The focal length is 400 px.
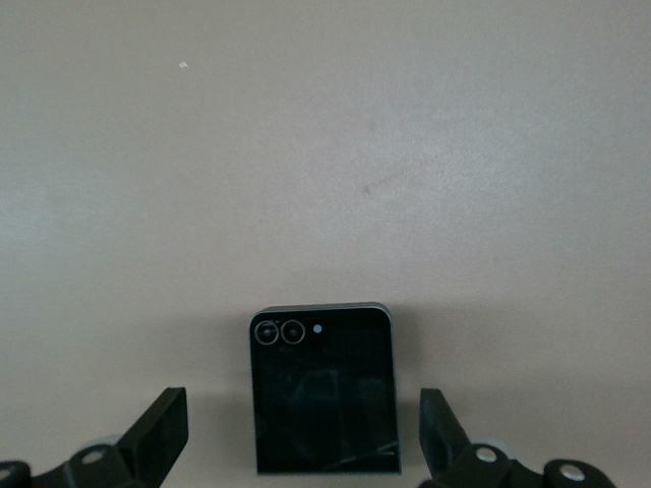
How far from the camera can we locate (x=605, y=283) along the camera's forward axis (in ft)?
0.620

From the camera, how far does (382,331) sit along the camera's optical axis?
0.602 ft

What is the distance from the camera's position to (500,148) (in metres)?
0.195

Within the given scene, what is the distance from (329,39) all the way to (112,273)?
17.2cm

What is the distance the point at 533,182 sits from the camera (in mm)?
193

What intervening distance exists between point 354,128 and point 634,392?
0.187 metres

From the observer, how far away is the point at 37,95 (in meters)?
0.221

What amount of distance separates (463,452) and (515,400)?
0.104 m

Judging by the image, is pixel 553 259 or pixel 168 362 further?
pixel 168 362

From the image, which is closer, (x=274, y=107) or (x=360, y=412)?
(x=360, y=412)

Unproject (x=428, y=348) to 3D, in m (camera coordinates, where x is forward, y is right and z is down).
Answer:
(0.199, 0.050, 0.050)

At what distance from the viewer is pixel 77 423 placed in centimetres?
21.8

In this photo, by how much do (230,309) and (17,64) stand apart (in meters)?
0.185

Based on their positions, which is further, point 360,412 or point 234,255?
point 234,255

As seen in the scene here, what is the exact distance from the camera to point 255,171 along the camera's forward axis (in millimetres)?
208

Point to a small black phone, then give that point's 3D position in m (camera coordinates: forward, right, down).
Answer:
[322, 390], at (0.182, -0.003, 0.066)

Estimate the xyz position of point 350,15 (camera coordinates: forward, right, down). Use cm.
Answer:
(20.2, 1.1, -12.0)

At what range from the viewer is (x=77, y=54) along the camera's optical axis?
0.218 m
